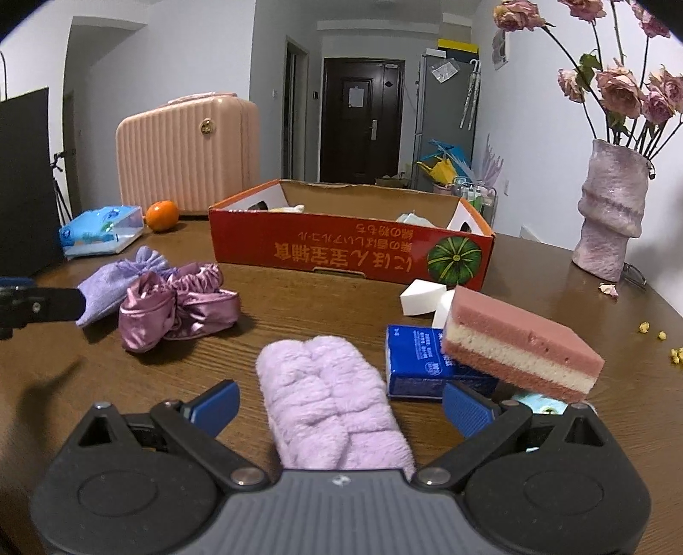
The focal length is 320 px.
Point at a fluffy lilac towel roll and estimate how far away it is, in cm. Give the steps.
Position in the image: (331, 419)
Edge pixels: (272, 433), (386, 396)
Span in pixels = sqrt((386 - 272)^2 + (433 - 396)^2) = 120 px
True span: about 5.8 cm
Distance from the camera = focal length * true span / span in pixels = 320 * 5.8 / 120 = 15.5 cm
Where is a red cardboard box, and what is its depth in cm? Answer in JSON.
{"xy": [347, 230], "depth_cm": 32.9}
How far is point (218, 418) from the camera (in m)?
0.108
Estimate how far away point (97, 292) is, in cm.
24.5
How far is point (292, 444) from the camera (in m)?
0.130
